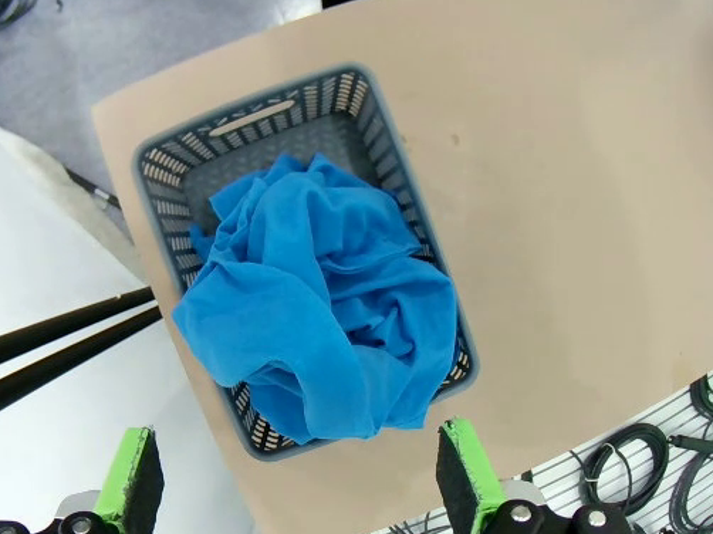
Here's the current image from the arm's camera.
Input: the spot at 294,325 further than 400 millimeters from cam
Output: No.
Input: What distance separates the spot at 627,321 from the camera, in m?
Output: Estimated at 0.585 meters.
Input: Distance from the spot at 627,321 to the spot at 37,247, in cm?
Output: It's about 113.7 centimeters.
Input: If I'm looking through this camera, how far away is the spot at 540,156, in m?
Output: About 0.561 meters from the camera.
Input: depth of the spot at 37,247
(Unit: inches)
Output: Looks like 39.6 inches.
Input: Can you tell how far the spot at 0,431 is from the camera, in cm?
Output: That's 54.0 centimeters.
